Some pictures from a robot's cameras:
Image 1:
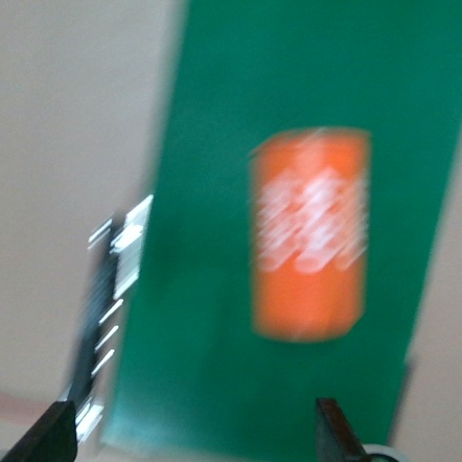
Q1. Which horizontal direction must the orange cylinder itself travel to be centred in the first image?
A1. left

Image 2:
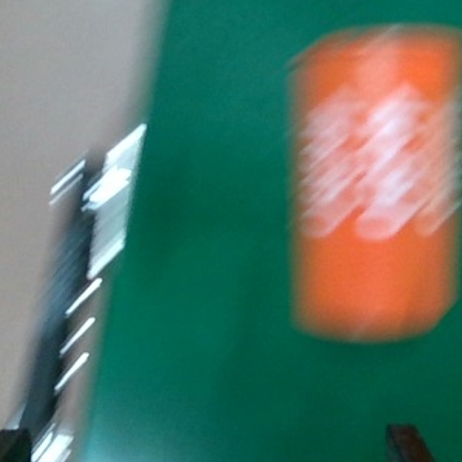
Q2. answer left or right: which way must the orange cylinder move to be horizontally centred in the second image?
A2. left

